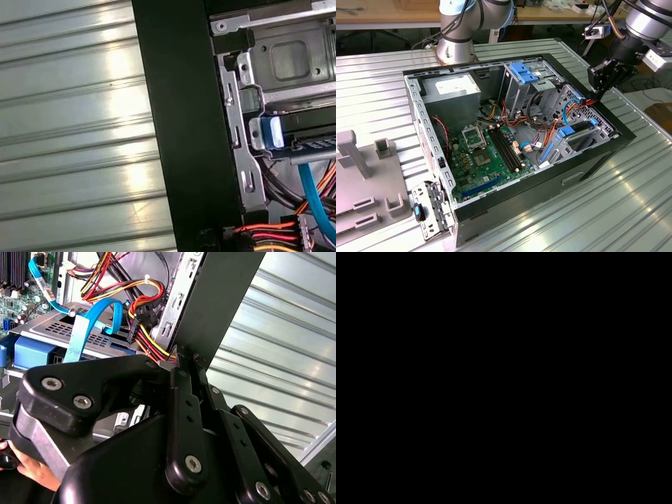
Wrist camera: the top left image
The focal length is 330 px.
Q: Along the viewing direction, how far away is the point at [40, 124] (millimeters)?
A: 367 millimeters
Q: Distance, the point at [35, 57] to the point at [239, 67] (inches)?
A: 10.3 inches
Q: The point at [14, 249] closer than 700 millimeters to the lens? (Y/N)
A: Y
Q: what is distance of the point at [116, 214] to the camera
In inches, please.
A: 14.3 inches
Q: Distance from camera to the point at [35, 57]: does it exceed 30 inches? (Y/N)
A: N
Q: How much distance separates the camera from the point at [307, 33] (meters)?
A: 0.314 meters
